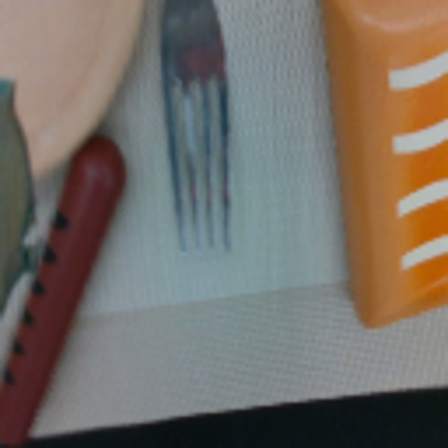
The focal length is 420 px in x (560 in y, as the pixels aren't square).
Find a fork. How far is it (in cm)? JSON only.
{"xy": [194, 124], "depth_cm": 17.7}
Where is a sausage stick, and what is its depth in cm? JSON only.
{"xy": [54, 281], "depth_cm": 18.3}
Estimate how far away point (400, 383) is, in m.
0.203
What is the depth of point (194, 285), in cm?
19.8
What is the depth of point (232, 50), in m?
0.169
